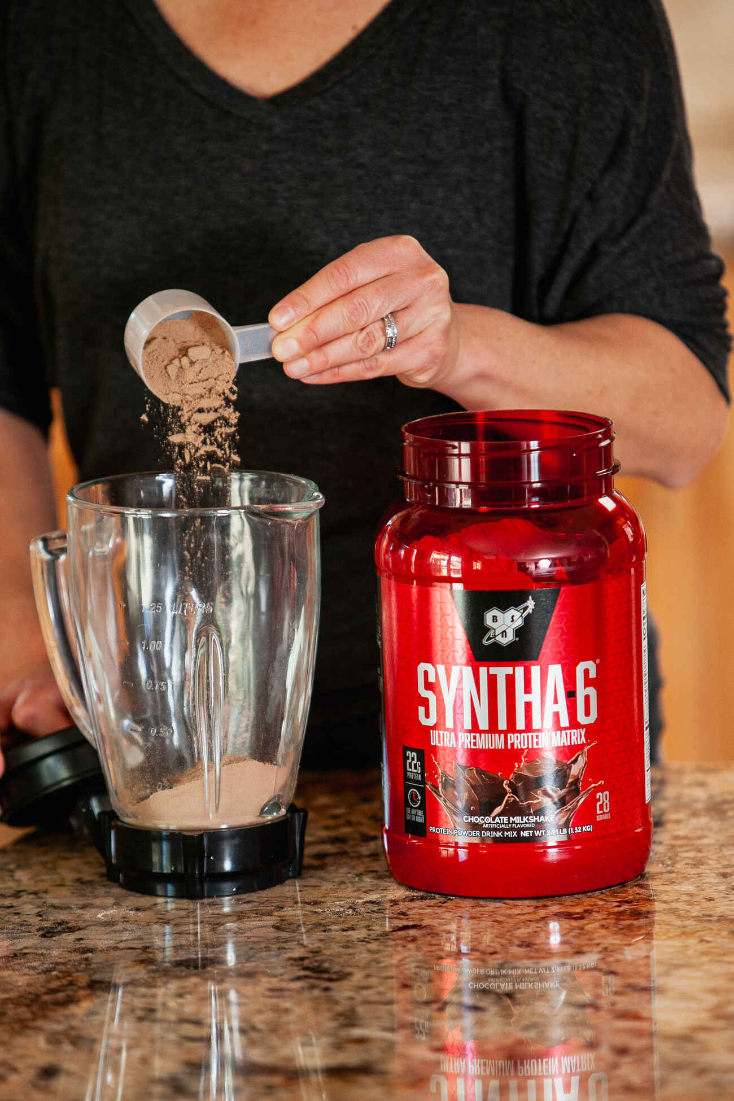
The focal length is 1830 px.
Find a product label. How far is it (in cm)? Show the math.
Pixel: (514, 712)
Edge pixels: (384, 706), (644, 717)
Size in the image = sqrt((644 - 384)^2 + (717 - 706)^2) = 260 px
Physical size: about 12.9 cm
Depth = focal length * physical size / size in the image = 1830 * 12.9 / 260 = 90.8 cm
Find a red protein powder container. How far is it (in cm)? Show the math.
Pixel: (514, 660)
Edge pixels: (507, 410), (520, 895)
Size in the image = sqrt((520 - 507)^2 + (895 - 410)^2) = 485 px
Physical size: about 24.3 cm
Depth = focal length * physical size / size in the image = 1830 * 24.3 / 485 = 91.7 cm
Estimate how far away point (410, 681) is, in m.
0.925
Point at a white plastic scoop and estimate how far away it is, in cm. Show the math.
Pixel: (182, 310)
Edge pixels: (128, 318), (272, 338)
Size in the image = sqrt((272 - 128)^2 + (338 - 318)^2) = 145 px
Physical size: about 7.8 cm
Depth = focal length * physical size / size in the image = 1830 * 7.8 / 145 = 98.4 cm
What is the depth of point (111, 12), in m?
1.252
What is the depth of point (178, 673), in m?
0.974
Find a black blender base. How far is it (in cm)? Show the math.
Pixel: (199, 856)
Edge pixels: (100, 851), (302, 858)
Size in the image = sqrt((302 - 100)^2 + (858 - 851)^2) = 202 px
Physical size: about 10.8 cm
Depth = focal length * physical size / size in the image = 1830 * 10.8 / 202 = 97.8 cm
